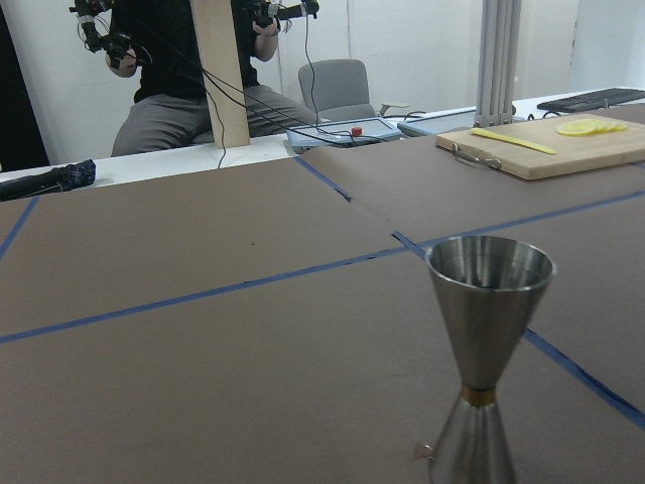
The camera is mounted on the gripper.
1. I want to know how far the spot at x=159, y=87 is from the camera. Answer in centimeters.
161.3 centimeters
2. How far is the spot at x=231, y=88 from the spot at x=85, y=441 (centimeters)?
117.9 centimeters
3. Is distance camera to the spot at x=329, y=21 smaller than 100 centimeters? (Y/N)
N
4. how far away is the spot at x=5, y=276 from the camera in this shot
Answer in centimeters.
46.9 centimeters
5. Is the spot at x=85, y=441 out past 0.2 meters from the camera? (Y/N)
Y
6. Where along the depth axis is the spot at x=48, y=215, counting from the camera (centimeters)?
62.6 centimeters
